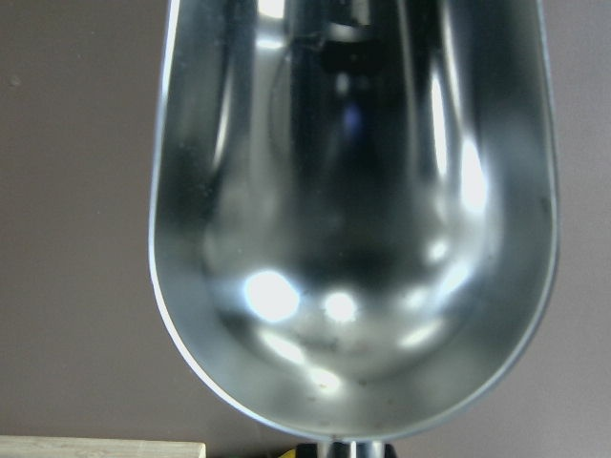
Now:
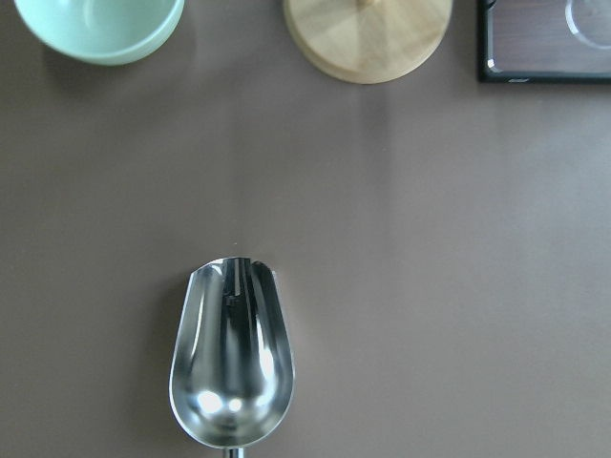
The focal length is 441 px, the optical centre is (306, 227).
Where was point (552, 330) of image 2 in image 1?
out of view
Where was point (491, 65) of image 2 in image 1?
out of view
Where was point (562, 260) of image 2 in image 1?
out of view
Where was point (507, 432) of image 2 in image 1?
out of view
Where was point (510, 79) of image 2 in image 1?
out of view
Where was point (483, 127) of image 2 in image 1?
out of view
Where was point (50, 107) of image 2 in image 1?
out of view
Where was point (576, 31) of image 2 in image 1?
out of view
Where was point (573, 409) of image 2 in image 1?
out of view
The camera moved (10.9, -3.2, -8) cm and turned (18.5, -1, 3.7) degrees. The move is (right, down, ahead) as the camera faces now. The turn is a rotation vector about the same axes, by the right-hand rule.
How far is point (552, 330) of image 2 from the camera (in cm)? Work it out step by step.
In image 1: out of view, so can't triangulate
Estimated depth: about 38.1 cm
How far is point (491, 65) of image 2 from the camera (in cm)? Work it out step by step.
In image 1: out of view, so can't triangulate
Estimated depth: about 38.0 cm
